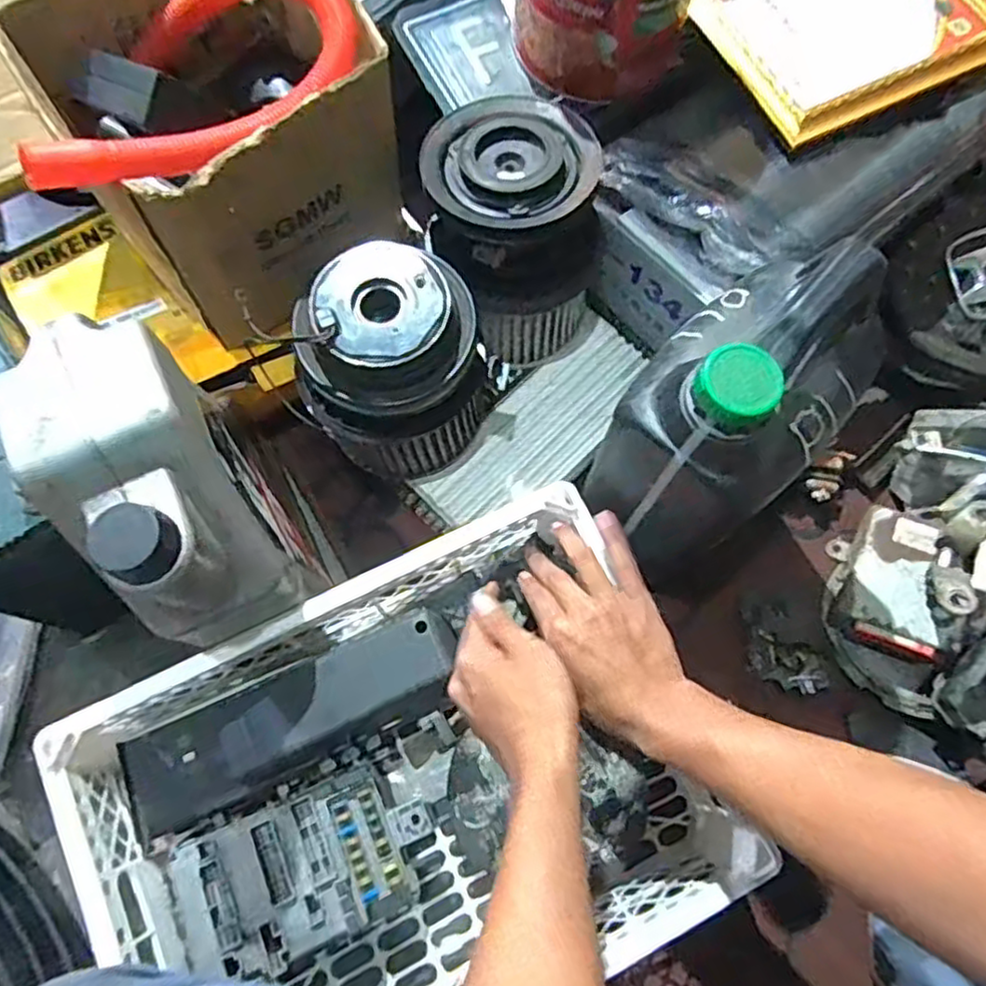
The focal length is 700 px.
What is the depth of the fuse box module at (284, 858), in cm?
53.2
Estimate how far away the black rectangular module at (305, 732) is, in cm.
55.4
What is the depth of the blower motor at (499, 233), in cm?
62.9
